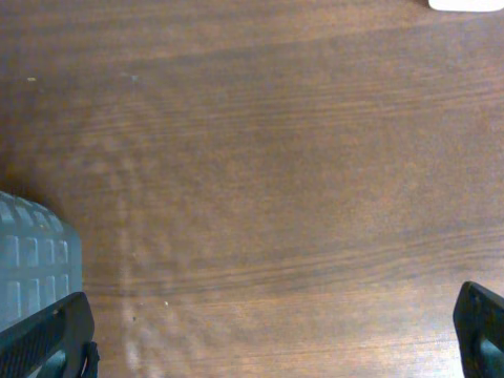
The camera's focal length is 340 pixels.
I want to know the distance between the gripper fingertips and the grey perforated basket located at column 4, row 248. Use centimeters.
Answer:
23.4
